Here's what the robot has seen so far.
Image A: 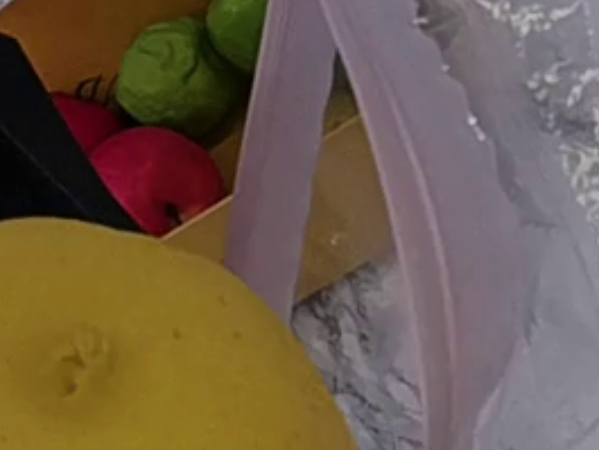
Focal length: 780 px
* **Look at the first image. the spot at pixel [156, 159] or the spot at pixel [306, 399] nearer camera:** spot at pixel [306, 399]
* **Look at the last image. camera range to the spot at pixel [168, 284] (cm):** 8
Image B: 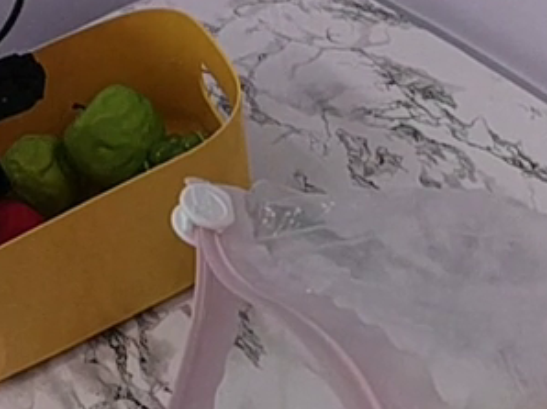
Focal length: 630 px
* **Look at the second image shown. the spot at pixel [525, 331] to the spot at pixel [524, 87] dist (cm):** 27
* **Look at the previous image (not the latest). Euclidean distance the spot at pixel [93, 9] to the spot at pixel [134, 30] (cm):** 3
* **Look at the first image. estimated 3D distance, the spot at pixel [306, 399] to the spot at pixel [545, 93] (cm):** 32
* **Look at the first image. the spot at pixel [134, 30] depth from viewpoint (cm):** 45
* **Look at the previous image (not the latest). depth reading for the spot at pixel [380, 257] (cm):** 38
